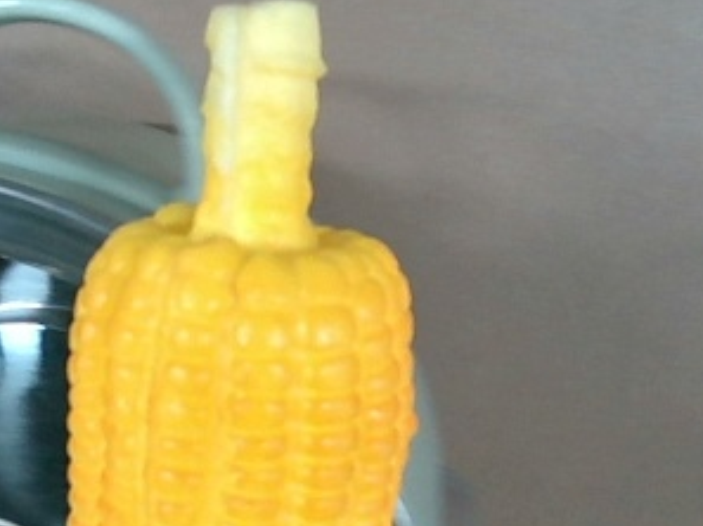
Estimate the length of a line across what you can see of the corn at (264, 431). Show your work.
Physical size: about 4.5 cm
Opposite edges: (69, 431), (415, 431)
Apparent size = 415 - 69 = 346 px
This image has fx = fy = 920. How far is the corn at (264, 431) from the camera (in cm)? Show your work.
Distance = focal length * physical size / apparent size = 920 * 4.5 / 346 = 12.0 cm
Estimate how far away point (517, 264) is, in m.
0.294
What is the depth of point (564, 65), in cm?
27.8
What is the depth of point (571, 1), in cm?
27.4
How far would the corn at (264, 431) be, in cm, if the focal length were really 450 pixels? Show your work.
Distance = focal length * physical size / apparent size = 450 * 4.5 / 346 = 5.9 cm
